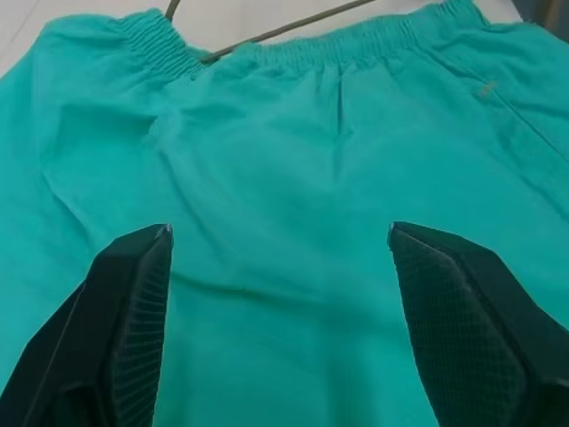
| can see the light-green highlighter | No. |
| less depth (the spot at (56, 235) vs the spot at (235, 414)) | The spot at (235, 414). |
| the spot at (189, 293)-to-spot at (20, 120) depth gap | 7.6 centimetres. |
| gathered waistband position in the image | (157, 29) |
